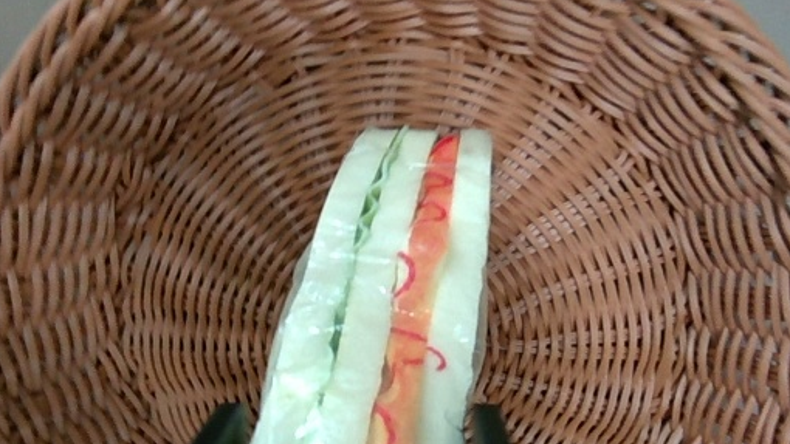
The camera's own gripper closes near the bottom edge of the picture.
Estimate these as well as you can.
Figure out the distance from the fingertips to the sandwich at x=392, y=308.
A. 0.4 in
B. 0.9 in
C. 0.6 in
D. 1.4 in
D.
